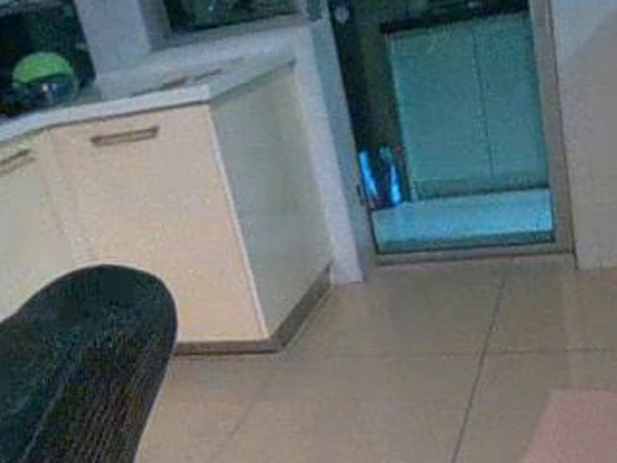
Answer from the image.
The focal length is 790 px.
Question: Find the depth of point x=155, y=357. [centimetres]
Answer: 9.6

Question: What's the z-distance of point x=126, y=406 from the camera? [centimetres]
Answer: 8.5

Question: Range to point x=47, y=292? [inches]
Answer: 3.5

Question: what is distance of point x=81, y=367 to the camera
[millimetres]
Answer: 75

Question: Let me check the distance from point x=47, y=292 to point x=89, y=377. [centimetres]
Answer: 1.6

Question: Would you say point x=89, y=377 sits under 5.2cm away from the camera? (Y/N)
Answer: N

